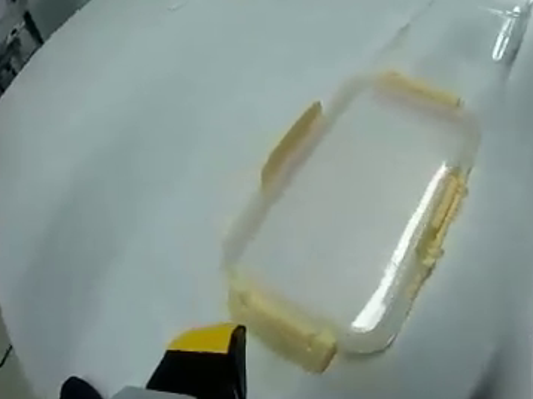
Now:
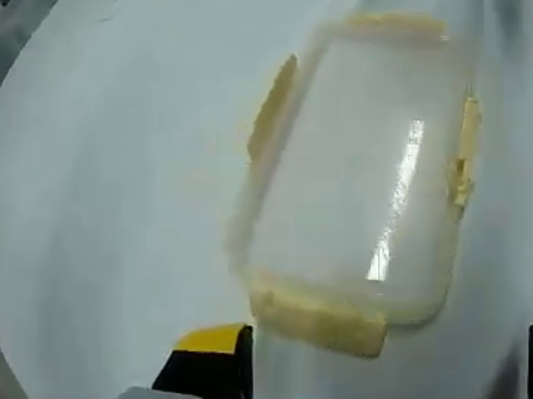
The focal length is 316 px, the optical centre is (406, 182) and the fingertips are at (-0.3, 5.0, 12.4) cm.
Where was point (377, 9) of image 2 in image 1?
[408, 71]
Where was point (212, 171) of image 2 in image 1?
[225, 184]
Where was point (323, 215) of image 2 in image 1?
[311, 243]
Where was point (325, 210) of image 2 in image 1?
[313, 240]
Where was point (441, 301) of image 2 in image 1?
[391, 340]
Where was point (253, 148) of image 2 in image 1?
[265, 175]
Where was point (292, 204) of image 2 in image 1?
[287, 229]
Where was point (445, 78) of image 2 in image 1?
[448, 149]
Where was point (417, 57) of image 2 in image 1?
[429, 124]
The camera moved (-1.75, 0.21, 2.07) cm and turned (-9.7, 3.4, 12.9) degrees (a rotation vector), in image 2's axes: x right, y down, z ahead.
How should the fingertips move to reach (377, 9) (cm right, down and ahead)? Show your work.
In image 1: (408, 71)
Lens distortion: large, but it has little effect on this depth
Without the rotation = (408, 71) rotated by (9.7, -3.4, -12.9) degrees = (356, 11)
Parallax in x = 356 - 377 = -21 px
Pixels from centre = 356 - 406 = -50 px
Depth = (focal length · move right - pixels from centre · move ahead) / parallax = (316 · (-1.75) - (-50) · 2.07) / (-21) = (-553 - (-103.5)) / (-21) = -449.5 / (-21) = 21.4 cm
Right of the camera ≈ -2.2 cm
Down from the camera ≈ -13.1 cm
From the fingertips = (right, down, depth) - fingertips = (-2.2, -13.1, 21.4) - (-0.3, 5.0, 12.4) = (-1.9, -18.1, 9.0) cm
Between the fingers? no
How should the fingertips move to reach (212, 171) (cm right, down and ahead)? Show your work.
In image 1: (225, 184)
Lens distortion: too large to triangulate
Estimated depth ≈ 15.7 cm
Right of the camera ≈ -11.2 cm
Down from the camera ≈ -0.6 cm
From the fingertips = (right, down, depth) - fingertips = (-11.2, -0.6, 15.7) - (-0.3, 5.0, 12.4) = (-10.9, -5.6, 3.3) cm
Between the fingers? no
